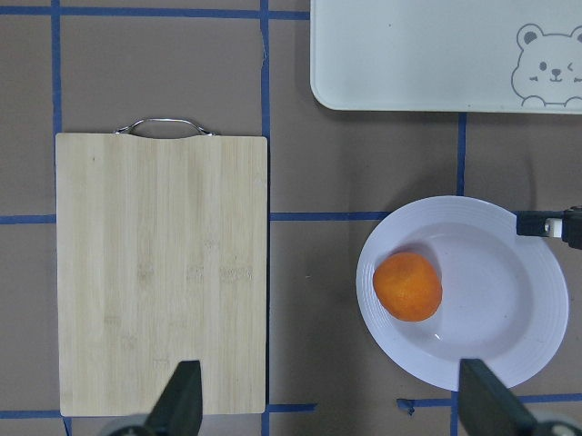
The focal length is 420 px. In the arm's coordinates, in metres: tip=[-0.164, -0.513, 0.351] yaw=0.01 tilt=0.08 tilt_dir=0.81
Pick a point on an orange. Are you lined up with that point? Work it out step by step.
Orange: pixel (406, 282)
Where the gripper would land: (288, 252)
Error right in the image ≈ 0.135 m
Error up in the image ≈ -0.030 m
Image right, in the arm's axes = (cos(yaw), sin(yaw)) = (cos(0.01), sin(0.01)) = (1.000, 0.010)
Image up, in the arm's axes = (-sin(yaw), cos(yaw)) = (-0.010, 1.000)
Move = error right · image right + error up · image up = 0.135 · (1.000, 0.010) + (-0.030) · (-0.010, 1.000) = (0.135, -0.029) m
New position = tip + move = (-0.164, -0.513) + (0.135, -0.029) = (-0.029, -0.542) m
Distance to move = √(0.135² + (-0.029)²) = 0.138 m
Lined up (within 0.02 m)? 0.138 ≥ 0.02, so no
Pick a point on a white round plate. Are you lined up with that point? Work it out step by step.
White round plate: pixel (502, 313)
Where the gripper would land: (288, 252)
Error right in the image ≈ 0.268 m
Error up in the image ≈ -0.081 m
Image right, in the arm's axes = (cos(yaw), sin(yaw)) = (cos(0.01), sin(0.01)) = (1.000, 0.010)
Image up, in the arm's axes = (-sin(yaw), cos(yaw)) = (-0.010, 1.000)
Move = error right · image right + error up · image up = 0.268 · (1.000, 0.010) + (-0.081) · (-0.010, 1.000) = (0.269, -0.078) m
New position = tip + move = (-0.164, -0.513) + (0.269, -0.078) = (0.105, -0.591) m
Distance to move = √(0.269² + (-0.078)²) = 0.280 m
Lined up (within 0.02 m)? 0.280 ≥ 0.02, so no
